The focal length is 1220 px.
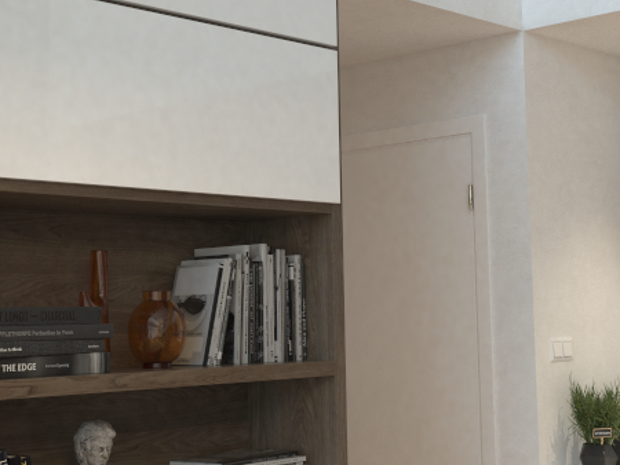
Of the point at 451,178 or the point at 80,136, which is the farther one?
the point at 451,178

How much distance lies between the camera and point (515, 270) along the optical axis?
4.20 metres

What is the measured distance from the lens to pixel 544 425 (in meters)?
4.15

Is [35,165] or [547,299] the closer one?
[35,165]

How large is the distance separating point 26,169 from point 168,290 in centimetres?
51

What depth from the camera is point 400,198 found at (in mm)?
4584

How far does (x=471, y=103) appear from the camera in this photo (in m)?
4.36

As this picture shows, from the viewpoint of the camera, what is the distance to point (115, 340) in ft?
9.51

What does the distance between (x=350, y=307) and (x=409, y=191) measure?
527 millimetres

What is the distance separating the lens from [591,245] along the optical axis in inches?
175

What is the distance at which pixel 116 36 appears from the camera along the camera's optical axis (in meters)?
2.54

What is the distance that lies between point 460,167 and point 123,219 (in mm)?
1766

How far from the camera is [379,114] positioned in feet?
15.3

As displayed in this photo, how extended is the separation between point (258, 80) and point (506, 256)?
1682 millimetres

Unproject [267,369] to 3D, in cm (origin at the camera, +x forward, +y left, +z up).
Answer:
(281, 9, -31)

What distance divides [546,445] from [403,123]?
1297 mm

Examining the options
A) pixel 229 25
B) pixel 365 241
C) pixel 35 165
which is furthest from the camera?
pixel 365 241

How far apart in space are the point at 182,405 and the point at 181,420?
4 cm

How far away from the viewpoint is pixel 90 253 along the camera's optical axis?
9.39 ft

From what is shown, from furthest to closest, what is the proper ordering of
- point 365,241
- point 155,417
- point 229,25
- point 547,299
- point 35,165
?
1. point 365,241
2. point 547,299
3. point 155,417
4. point 229,25
5. point 35,165

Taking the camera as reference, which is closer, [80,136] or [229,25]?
[80,136]

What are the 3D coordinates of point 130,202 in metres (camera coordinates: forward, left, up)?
(2.63, 0.38, 0.06)

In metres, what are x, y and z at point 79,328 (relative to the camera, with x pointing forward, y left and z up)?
(2.52, 0.47, -0.19)
